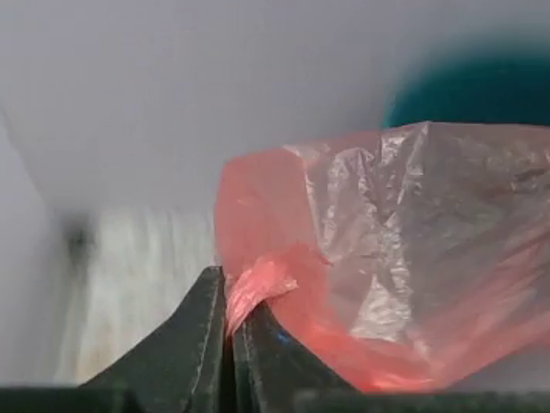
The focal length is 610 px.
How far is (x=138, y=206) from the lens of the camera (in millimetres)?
718

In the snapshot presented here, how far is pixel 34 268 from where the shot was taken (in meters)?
0.682

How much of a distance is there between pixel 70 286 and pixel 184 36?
0.361m

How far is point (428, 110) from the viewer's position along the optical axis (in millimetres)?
529

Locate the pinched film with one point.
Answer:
(255,290)

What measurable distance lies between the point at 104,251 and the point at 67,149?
0.147 m

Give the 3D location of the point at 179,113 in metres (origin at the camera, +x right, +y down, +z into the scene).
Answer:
(-0.096, -0.093, 0.603)

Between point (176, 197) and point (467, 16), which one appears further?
point (176, 197)

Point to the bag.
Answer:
(448, 237)

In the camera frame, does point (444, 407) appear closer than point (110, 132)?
Yes

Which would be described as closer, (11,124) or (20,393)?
(20,393)

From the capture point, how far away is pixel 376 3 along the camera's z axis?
514 millimetres

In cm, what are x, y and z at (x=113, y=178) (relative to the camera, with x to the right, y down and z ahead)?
(-18.4, -3.2, 67.8)

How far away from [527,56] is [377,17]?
0.128m

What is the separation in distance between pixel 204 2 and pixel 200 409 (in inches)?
18.93

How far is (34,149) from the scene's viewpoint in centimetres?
63.9

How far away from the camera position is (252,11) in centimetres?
51.5

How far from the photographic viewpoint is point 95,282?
0.703 meters

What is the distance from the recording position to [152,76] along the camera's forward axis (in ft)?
1.857
